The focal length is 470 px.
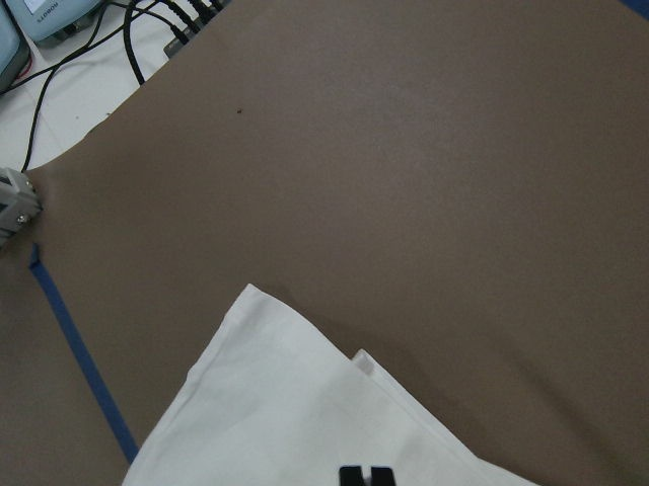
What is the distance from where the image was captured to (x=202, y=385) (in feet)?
0.932

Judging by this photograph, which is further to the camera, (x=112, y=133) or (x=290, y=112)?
(x=112, y=133)

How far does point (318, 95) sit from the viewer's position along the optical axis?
31.4 cm

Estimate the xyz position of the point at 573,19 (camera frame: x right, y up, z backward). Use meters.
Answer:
(0.147, 0.132, -0.277)

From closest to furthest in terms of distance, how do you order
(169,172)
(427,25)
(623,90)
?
(623,90), (427,25), (169,172)

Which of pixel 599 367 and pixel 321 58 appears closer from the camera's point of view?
pixel 599 367

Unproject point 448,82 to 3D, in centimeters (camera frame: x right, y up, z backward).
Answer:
(7.6, 9.8, -29.0)

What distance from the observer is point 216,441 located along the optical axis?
10.77 inches

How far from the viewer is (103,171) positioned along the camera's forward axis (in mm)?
349

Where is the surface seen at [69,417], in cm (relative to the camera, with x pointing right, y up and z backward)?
(-16.8, -11.6, -30.7)

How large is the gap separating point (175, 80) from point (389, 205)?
0.636 ft

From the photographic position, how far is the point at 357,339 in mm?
266

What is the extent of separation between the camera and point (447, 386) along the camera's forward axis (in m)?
0.247

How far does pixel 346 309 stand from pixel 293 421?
0.069m

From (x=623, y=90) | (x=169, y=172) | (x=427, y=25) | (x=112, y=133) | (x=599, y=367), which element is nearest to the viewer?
(x=599, y=367)

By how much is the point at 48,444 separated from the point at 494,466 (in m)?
0.276

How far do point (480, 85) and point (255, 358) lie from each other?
0.699 ft

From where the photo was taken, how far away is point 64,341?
1.057ft

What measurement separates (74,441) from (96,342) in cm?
6.3

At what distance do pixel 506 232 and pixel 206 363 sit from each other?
19.2cm

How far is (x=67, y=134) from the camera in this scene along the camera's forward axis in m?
0.513

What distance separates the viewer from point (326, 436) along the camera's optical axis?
256 millimetres

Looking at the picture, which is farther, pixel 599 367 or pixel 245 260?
pixel 245 260
